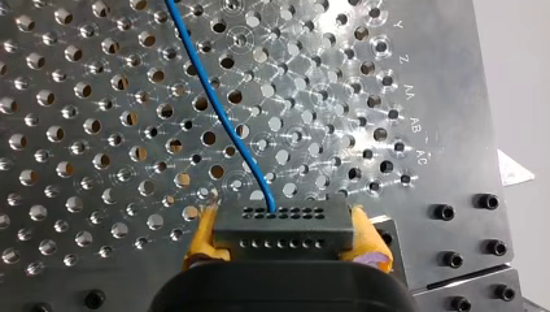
Input: Between the point at (267, 211) and the point at (100, 230), which is further from where the shot was taken?
Output: the point at (100, 230)
Input: Say whether the point at (331, 69) is located less than 44 centimeters from the camera that shot this.
Output: yes
Input: Tell me the distance from the camera to the point at (204, 125). I need it in cm. No need to be exact.
Output: 22 centimeters
Input: What's the depth to the point at (94, 167) (cm)? No need to be exact.
Output: 22 centimeters
Input: need distance the point at (449, 194) to the point at (204, 125)
I need it in cm. No need to be exact.
Output: 16 centimeters
Input: Measure the point at (331, 69) to the point at (94, 167), straight line. I need it in cm. No need to be exact.
Output: 15 centimeters
Input: Can you tell how far the point at (449, 194) is from the camera (cm)? No need to be exact.
Output: 24 centimeters
Input: What is the depth value of the point at (321, 74) (cm)? No need to be exact.
Output: 23 centimeters
